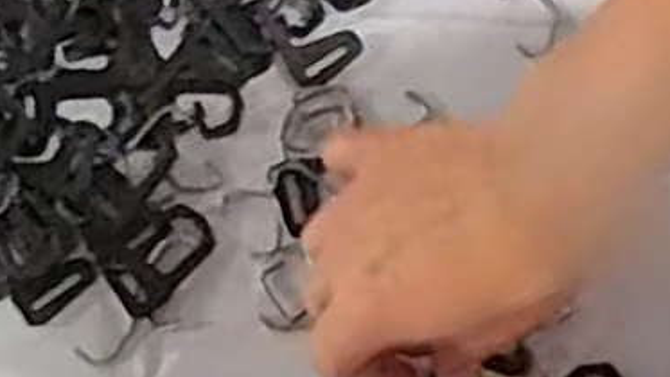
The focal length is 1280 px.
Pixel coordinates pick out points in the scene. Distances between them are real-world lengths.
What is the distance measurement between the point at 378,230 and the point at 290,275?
9.6 centimetres

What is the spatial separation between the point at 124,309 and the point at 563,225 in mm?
181

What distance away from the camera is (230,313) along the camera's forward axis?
45.8 centimetres

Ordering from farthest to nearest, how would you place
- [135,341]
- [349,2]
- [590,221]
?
1. [349,2]
2. [135,341]
3. [590,221]

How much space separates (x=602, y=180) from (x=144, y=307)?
0.622 feet

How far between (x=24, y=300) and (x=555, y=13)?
22.7cm

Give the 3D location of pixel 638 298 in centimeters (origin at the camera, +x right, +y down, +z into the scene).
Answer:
(10.7, 3.9, 45.1)

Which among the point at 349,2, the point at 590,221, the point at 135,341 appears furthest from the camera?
the point at 349,2

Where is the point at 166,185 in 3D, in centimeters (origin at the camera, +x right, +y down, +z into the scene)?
(-6.3, -0.1, 47.7)

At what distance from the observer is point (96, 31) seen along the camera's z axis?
50.1 cm

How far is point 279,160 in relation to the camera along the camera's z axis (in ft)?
1.568

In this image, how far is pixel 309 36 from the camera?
0.497 metres

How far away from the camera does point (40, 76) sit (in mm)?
492

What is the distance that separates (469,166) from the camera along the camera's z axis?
0.356 m

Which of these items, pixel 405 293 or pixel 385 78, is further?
pixel 385 78

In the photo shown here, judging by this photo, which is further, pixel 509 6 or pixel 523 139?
pixel 509 6

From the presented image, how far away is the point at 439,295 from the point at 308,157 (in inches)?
5.18

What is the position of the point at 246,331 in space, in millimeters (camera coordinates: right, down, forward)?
(-31, 51, 455)

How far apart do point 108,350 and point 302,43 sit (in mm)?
138

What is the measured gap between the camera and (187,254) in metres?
0.464

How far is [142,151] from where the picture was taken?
0.481 m

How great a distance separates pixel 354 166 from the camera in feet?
1.335

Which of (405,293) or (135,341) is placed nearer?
(405,293)
